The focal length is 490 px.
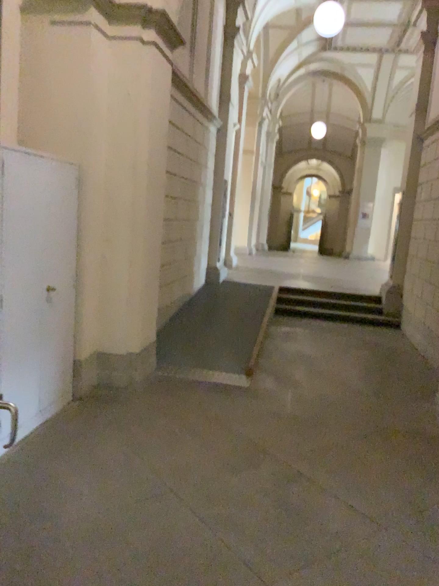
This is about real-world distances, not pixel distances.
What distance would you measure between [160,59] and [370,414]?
3516mm

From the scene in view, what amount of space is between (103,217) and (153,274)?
2.66ft

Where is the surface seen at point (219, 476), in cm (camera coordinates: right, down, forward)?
(1, 117, 303)

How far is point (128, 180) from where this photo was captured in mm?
4070

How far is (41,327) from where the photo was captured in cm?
332

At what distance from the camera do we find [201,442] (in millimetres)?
3445

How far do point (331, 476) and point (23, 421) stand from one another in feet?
6.58

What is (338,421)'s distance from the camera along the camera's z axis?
3.99m

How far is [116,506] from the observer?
265 centimetres

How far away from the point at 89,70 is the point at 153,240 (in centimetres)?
148

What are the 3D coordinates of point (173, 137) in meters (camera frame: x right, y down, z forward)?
(-0.44, -1.45, 4.75)

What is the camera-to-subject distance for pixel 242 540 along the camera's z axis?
2424 mm

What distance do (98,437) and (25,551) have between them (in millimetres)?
1182

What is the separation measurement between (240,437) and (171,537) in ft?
4.08

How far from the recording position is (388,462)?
11.1 feet

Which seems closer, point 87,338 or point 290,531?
point 290,531

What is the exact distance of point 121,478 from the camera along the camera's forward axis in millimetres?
2916

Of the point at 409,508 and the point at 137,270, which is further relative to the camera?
the point at 137,270

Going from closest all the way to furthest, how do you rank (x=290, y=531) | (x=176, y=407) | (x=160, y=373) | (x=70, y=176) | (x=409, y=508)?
1. (x=290, y=531)
2. (x=409, y=508)
3. (x=70, y=176)
4. (x=176, y=407)
5. (x=160, y=373)

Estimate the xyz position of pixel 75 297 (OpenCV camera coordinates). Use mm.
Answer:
(-1126, 87, 3850)

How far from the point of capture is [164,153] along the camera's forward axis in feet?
14.7

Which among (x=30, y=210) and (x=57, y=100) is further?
(x=57, y=100)

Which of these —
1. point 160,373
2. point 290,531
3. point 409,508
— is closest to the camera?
point 290,531
